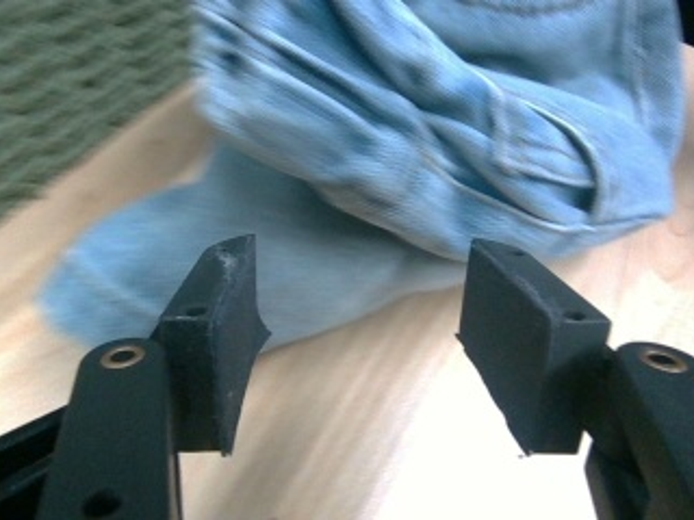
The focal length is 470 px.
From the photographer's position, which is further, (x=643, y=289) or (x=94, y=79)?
(x=643, y=289)

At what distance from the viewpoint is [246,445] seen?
0.15 metres

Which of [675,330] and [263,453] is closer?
[263,453]

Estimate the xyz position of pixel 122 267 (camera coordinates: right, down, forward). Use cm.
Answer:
(-7.9, 0.3, 16.0)

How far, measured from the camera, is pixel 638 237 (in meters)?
0.23

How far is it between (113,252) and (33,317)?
0.04 m

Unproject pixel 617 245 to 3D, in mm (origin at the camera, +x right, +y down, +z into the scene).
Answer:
(122, -6, 221)

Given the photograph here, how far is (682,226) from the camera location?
0.23 m

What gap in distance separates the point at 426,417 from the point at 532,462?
39 millimetres

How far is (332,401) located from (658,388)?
0.12 metres

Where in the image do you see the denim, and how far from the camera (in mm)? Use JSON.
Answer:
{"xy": [467, 120], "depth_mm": 142}

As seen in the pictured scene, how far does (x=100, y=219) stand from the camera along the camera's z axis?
19.0 cm

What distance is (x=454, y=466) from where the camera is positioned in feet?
0.53

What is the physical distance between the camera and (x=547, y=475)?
0.16 metres

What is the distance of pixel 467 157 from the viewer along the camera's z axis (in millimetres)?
144

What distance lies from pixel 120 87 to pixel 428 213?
6.01 inches

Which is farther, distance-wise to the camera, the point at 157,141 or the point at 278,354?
the point at 157,141

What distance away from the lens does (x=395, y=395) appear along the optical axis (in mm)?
171
